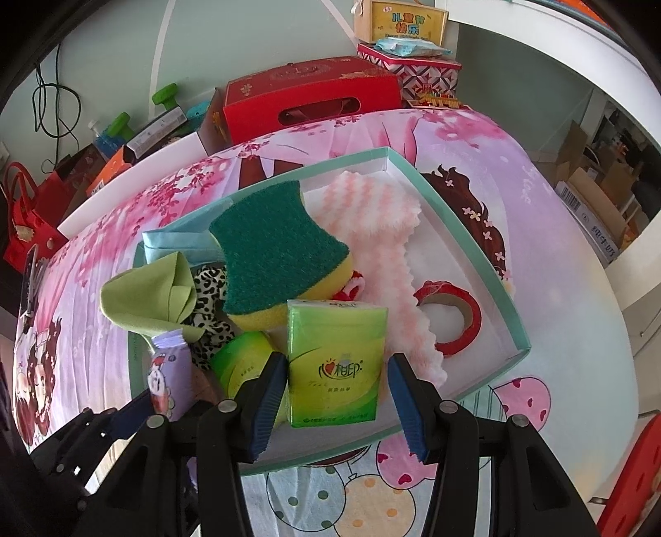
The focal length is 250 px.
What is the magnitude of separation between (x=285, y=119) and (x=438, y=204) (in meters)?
0.331

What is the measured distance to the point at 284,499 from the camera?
0.129m

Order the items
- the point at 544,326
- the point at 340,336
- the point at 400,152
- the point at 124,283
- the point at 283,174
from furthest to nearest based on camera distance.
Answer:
the point at 400,152 > the point at 283,174 > the point at 544,326 > the point at 124,283 > the point at 340,336

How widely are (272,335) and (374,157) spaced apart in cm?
19.8

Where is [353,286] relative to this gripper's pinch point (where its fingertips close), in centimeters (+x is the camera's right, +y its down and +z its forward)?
(1.1, -4.0, 3.4)

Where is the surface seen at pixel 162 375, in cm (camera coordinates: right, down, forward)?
(-9.5, 4.6, 11.2)

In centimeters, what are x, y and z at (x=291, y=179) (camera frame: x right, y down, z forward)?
(-4.2, -10.8, 22.6)

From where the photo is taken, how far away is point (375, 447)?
0.142 metres

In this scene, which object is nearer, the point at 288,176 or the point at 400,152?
the point at 288,176

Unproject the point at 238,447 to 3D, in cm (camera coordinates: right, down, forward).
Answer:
(-2.9, 4.6, 6.1)

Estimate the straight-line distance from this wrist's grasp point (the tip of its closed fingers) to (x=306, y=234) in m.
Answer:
0.073

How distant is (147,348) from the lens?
7.11 inches

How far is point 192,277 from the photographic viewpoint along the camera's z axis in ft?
0.520

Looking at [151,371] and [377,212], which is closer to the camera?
[151,371]

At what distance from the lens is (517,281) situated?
176 millimetres

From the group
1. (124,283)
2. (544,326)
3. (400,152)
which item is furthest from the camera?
(400,152)

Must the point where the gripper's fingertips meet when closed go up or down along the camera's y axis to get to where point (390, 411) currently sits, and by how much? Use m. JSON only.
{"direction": "down", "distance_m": 0.042}

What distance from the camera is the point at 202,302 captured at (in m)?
0.154

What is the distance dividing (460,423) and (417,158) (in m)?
0.277

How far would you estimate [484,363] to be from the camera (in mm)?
155

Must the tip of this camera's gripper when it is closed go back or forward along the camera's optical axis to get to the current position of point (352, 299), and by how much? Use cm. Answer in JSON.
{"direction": "forward", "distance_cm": 3.3}

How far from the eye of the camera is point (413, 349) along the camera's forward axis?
128 millimetres

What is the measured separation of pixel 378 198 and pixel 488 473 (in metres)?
0.225

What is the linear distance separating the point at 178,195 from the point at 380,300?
0.298m

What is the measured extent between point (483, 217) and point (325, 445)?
0.780ft

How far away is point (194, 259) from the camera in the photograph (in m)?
0.173

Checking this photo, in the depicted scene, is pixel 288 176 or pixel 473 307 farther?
pixel 288 176
